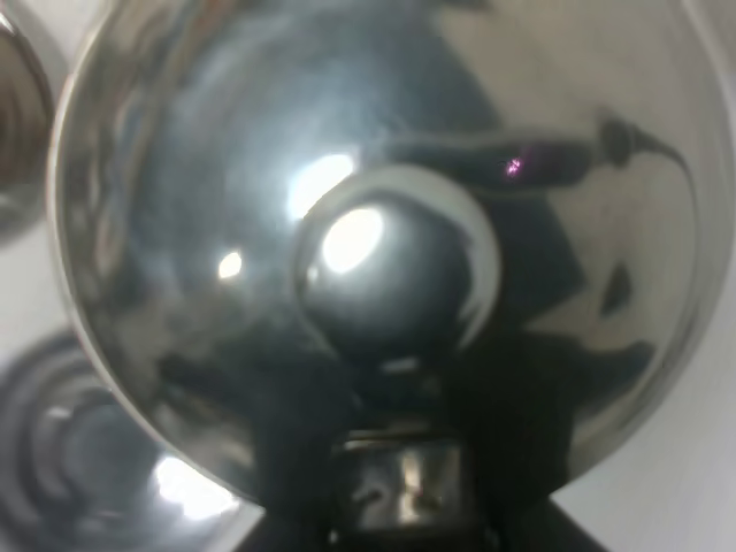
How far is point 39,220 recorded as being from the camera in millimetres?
244

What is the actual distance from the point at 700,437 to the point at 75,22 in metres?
0.308

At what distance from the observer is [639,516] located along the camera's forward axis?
1.036 ft

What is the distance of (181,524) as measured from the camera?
0.896 ft

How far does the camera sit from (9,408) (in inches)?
10.02

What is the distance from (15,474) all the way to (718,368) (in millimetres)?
297

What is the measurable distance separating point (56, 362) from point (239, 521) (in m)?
0.092

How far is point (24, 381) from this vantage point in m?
0.254

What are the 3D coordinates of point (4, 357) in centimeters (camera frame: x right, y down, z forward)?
(-12.9, 2.8, 25.0)

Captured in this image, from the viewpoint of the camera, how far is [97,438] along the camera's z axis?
264 mm

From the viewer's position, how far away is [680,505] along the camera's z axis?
0.321 m

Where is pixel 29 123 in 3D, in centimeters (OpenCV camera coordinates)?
(-11.0, -5.0, 22.8)

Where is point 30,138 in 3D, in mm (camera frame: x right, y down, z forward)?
(-110, -45, 230)

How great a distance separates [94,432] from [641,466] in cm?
23.1

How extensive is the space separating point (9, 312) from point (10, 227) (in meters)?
0.030

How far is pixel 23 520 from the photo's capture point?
258mm

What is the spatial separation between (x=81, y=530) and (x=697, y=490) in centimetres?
26.4

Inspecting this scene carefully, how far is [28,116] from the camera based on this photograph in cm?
22.7
